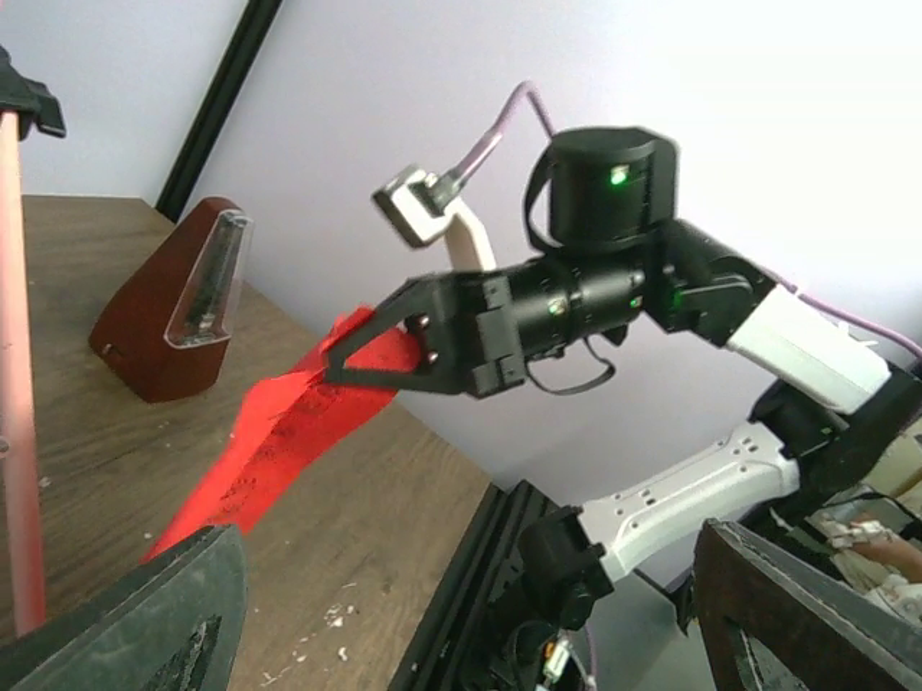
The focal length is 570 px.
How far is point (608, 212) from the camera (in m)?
0.315
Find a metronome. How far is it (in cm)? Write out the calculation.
Pixel: (162, 331)
Edge pixels: (125, 381), (247, 247)
Size in pixels = sqrt((247 - 125)^2 + (381 - 247)^2) = 181 px
Real size: about 17.9 cm
Distance = focal length * real size / size in pixels = 570 * 17.9 / 181 = 56.4 cm
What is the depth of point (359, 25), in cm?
81.0
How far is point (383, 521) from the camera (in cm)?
61.7
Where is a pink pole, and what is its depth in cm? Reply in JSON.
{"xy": [18, 409], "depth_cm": 26.8}
